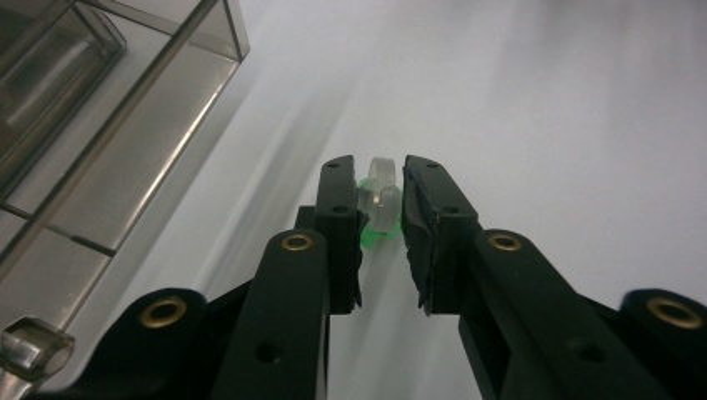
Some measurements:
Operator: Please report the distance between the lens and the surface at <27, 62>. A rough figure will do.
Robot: It's 5 inches away.
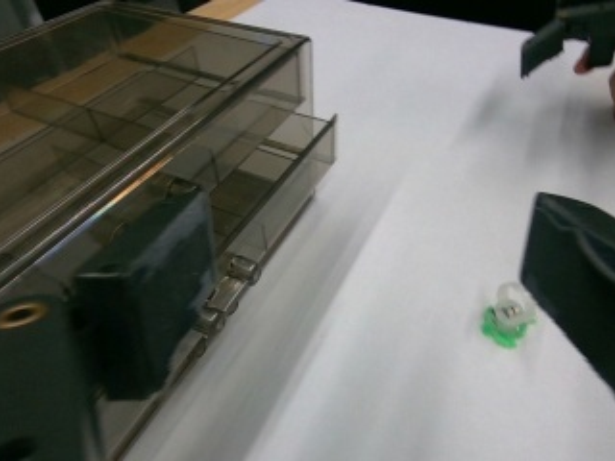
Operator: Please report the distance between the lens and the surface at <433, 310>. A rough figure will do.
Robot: It's 8 inches away.
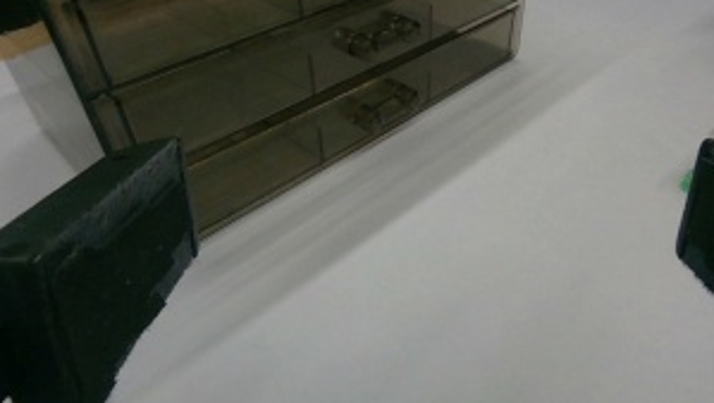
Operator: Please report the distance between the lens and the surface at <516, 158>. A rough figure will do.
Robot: It's 9 inches away.
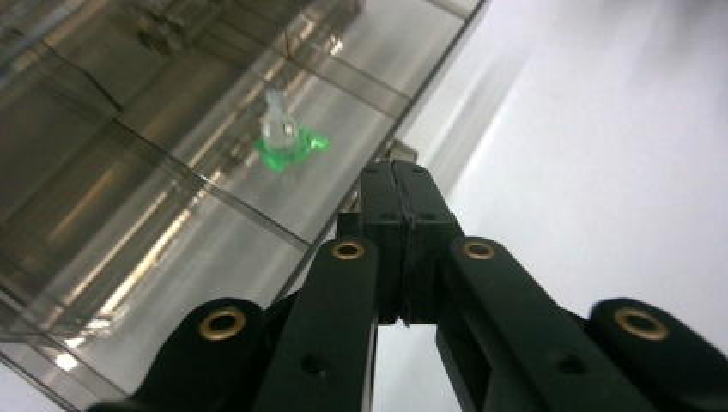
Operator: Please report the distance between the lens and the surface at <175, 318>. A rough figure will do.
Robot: It's 6 inches away.
